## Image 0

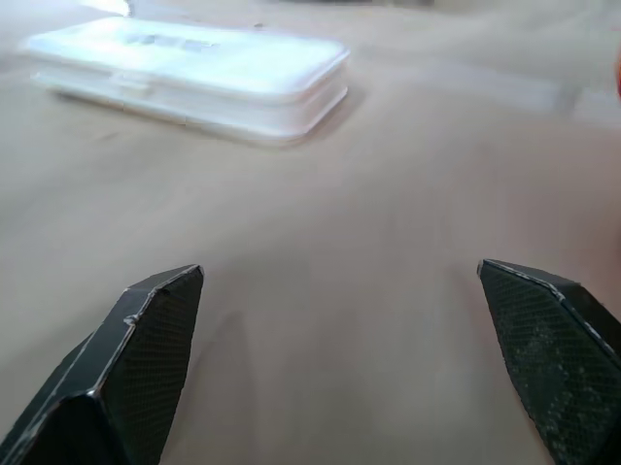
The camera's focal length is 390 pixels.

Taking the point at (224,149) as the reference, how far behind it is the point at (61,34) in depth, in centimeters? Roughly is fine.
4
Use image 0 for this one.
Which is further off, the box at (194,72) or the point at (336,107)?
point at (336,107)
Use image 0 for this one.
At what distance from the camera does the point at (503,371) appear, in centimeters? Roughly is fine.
9
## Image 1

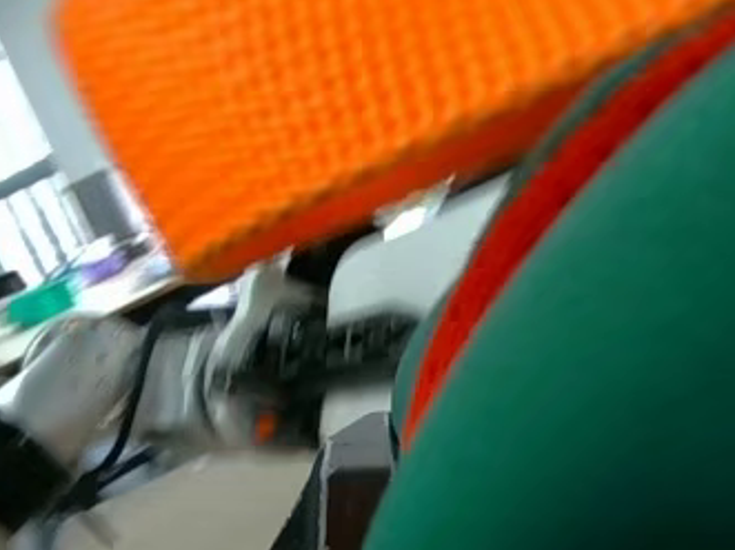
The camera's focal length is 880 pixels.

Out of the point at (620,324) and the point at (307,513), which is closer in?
point at (620,324)
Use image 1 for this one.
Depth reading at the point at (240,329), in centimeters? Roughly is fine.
35
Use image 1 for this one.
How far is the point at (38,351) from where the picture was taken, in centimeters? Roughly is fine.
39
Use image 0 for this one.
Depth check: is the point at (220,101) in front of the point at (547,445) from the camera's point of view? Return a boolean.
false
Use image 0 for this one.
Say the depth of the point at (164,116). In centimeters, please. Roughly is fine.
20
